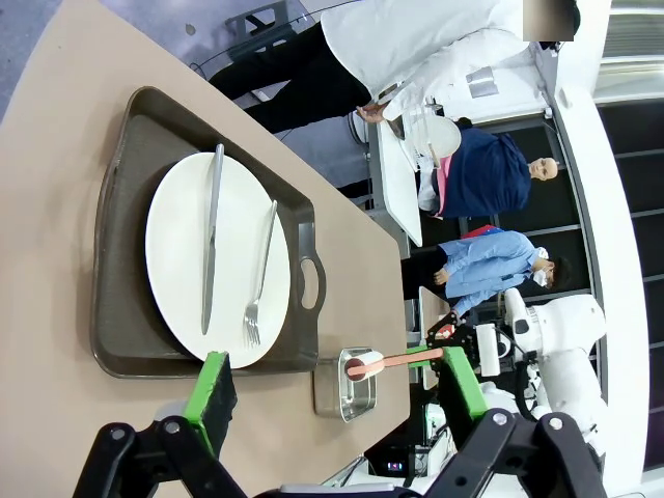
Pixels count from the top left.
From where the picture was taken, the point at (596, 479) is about 65mm away.
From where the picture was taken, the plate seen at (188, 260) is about 380mm away.
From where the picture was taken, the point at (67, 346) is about 250mm away.
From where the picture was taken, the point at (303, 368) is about 546mm away.
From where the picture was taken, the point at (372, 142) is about 1415mm away.
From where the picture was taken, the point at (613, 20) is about 2826mm away.
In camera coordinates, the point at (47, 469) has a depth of 199mm.
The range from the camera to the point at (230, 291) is 442mm.
